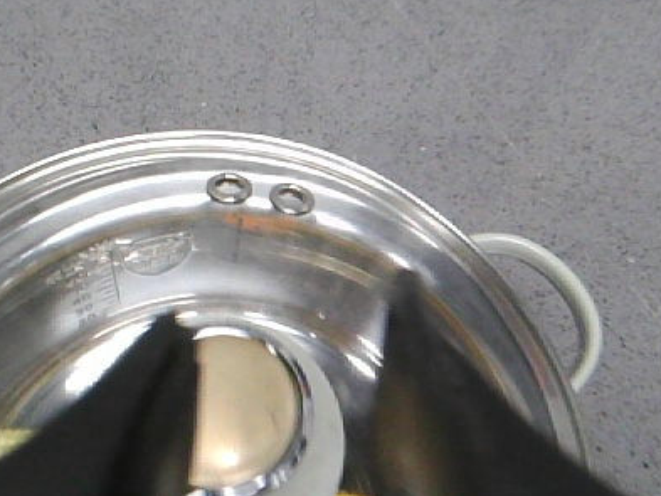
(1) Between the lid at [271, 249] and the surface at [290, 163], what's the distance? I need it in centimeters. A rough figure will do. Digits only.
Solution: 4
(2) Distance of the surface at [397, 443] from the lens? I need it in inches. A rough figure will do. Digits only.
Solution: 4
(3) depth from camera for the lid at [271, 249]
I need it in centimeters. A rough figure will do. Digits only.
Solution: 32
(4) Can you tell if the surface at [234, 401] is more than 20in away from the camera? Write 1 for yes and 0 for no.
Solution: 0
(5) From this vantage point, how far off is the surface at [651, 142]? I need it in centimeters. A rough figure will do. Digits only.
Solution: 53
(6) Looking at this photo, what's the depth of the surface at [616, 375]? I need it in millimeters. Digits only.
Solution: 445
